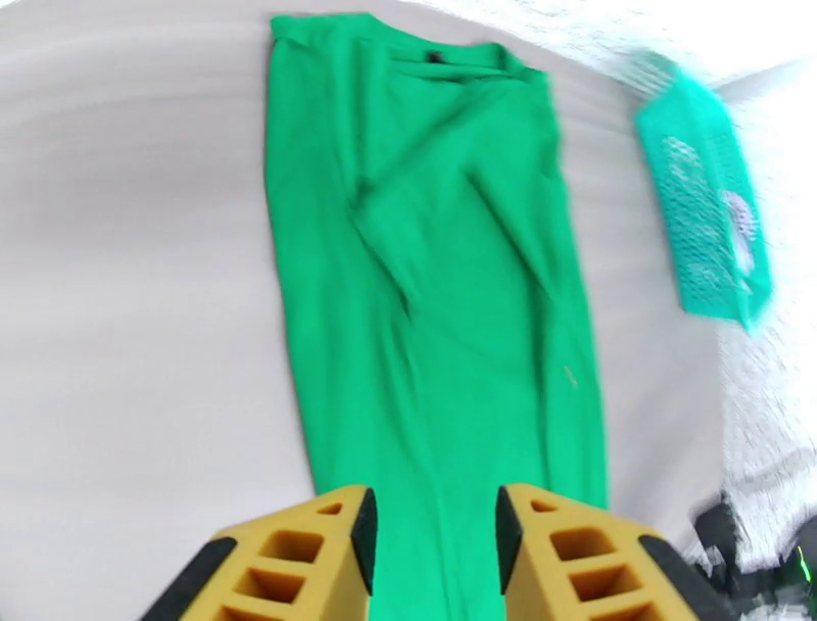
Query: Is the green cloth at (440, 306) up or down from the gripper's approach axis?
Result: down
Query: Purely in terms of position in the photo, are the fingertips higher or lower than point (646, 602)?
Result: higher
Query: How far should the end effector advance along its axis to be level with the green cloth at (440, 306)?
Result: 194 mm
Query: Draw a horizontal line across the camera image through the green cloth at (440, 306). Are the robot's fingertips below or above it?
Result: below
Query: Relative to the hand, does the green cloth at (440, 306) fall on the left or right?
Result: right
